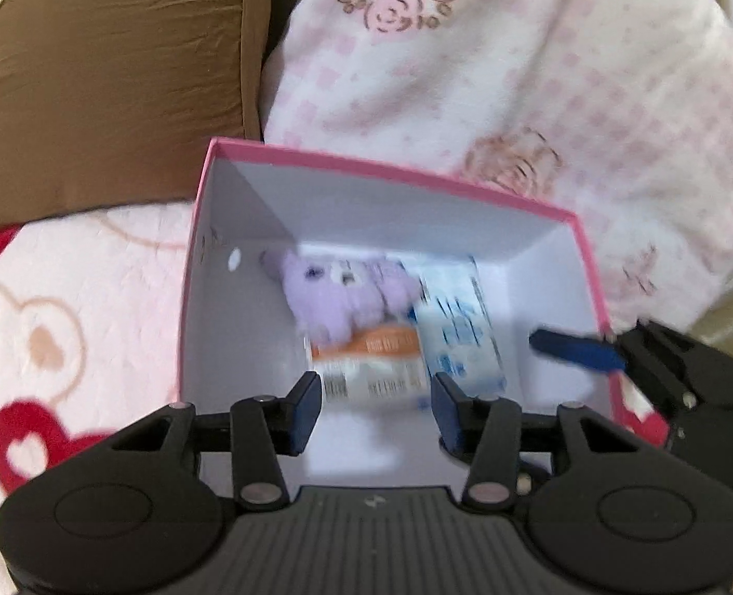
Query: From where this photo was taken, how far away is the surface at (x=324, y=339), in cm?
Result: Roughly 23.5 cm.
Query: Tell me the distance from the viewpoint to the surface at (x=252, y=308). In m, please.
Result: Roughly 0.275 m.
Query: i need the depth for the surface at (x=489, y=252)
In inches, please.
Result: Roughly 13.6 in.
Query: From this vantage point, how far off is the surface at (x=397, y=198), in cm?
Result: Roughly 25.3 cm.
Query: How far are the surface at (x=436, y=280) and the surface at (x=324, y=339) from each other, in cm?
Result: Roughly 12.6 cm.
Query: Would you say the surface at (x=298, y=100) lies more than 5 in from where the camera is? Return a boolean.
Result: True
